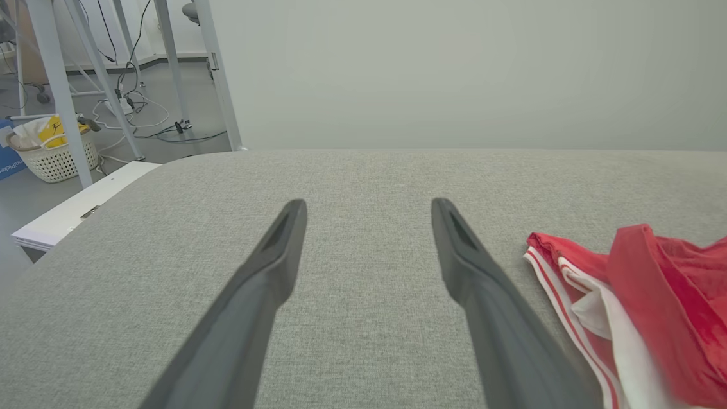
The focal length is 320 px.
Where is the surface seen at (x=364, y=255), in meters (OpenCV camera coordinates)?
(0.001, 0.043, 0.270)

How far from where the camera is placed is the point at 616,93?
0.596 m

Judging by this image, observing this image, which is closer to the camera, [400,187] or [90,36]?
[400,187]

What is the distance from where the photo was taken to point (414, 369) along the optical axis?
199 mm

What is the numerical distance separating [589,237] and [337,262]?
0.226 meters

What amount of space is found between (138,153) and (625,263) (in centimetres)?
154.1

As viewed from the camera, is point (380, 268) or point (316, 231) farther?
point (316, 231)

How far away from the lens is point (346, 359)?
0.670 feet

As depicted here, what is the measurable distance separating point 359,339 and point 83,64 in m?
3.184

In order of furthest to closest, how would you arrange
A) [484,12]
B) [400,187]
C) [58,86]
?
1. [58,86]
2. [484,12]
3. [400,187]

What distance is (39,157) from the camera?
109.3cm

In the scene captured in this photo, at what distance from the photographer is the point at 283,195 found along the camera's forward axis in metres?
0.349

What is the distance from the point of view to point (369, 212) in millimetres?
318

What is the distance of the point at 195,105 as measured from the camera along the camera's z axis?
181.8cm

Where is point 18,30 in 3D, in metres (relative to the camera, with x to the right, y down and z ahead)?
(-2.084, -1.045, 1.663)

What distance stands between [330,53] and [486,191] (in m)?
0.427

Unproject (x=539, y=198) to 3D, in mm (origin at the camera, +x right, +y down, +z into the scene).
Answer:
(188, -7, 334)

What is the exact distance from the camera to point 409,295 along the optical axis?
23.9 centimetres

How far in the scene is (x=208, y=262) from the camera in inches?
10.67

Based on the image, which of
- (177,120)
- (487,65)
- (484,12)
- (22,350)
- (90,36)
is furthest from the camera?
(177,120)

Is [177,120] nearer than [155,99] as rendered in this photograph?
Yes

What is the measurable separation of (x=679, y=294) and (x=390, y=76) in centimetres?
55.2

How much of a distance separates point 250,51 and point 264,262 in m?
0.657
